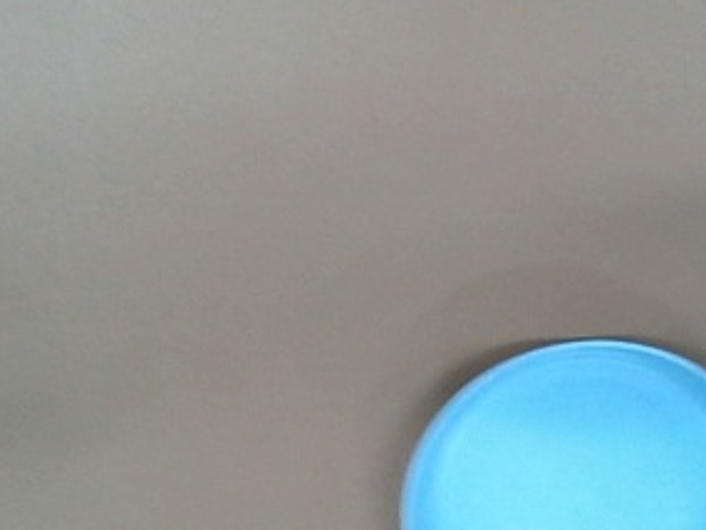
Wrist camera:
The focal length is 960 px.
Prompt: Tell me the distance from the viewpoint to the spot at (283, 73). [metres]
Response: About 0.490 m

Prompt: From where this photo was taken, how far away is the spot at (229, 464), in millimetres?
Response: About 539 mm

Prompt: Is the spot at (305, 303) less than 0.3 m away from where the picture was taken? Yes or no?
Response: No

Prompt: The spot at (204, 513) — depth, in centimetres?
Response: About 54.7 cm

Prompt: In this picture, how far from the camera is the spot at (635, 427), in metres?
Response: About 0.507 m

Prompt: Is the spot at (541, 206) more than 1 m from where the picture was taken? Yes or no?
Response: No

